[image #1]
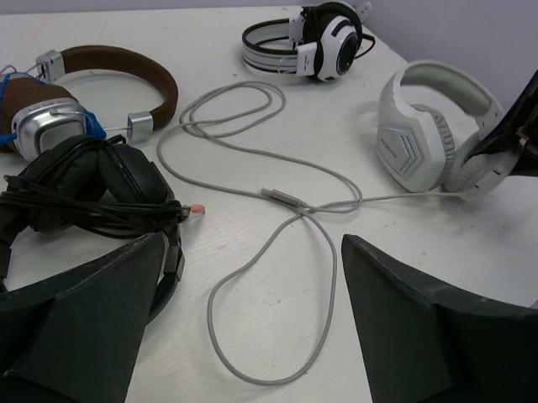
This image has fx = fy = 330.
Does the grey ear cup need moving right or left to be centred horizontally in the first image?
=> Left.
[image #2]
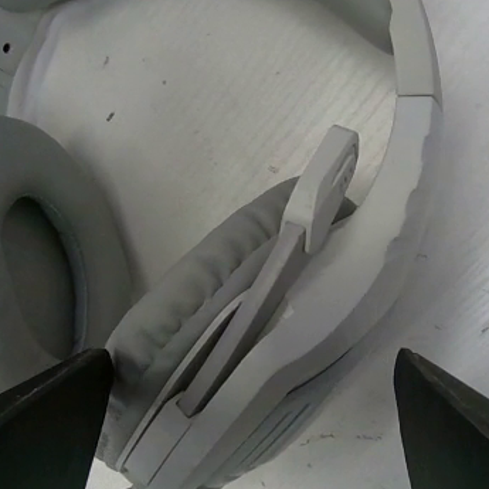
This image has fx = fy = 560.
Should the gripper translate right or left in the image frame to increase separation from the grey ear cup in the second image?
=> Right.
